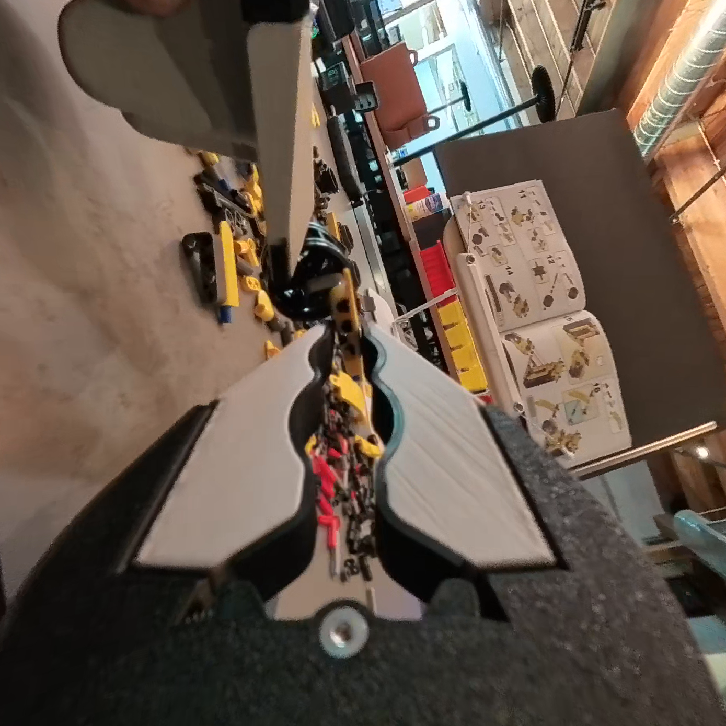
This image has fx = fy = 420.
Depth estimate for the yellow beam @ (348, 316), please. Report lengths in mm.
142 mm from the camera.

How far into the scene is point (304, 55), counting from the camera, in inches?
Its depth is about 4.1 in.

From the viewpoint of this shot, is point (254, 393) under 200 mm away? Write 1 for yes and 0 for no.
1

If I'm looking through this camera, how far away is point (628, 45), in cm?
Point (628, 45) sits about 326.8 cm away.

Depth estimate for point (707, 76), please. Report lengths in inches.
Point (707, 76) sits about 108.5 in away.

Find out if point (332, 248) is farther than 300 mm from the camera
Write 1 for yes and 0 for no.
0

